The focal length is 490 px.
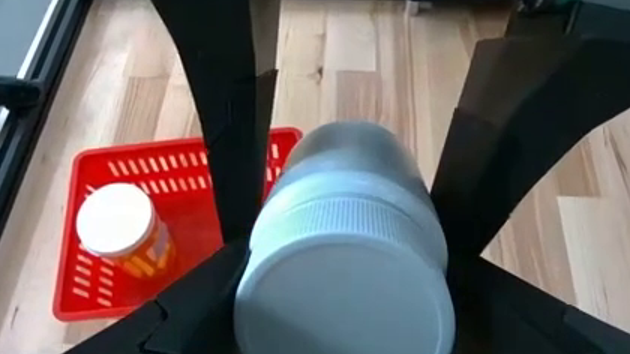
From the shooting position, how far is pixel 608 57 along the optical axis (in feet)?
0.270

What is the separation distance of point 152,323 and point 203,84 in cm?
5.1

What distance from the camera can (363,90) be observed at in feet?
1.346

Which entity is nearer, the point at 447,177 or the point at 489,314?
the point at 489,314

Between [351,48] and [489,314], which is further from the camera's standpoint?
[351,48]

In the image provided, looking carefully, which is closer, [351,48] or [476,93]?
[476,93]

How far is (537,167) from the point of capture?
0.101 meters

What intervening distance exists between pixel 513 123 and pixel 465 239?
28 millimetres

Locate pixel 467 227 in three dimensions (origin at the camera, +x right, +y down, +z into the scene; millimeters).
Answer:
(34, 11, 108)

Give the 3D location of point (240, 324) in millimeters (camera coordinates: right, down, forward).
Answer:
(-12, 24, 78)

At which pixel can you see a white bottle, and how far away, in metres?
(345, 276), 0.073 metres

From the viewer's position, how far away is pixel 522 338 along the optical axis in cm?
7.4

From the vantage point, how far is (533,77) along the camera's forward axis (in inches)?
3.61

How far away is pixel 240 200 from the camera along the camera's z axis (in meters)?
0.109

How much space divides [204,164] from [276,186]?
24.8cm

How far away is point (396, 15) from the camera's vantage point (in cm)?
45.2

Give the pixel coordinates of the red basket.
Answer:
[96,177]

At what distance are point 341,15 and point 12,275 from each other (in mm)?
344

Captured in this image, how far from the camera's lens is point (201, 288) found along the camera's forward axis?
3.11 inches
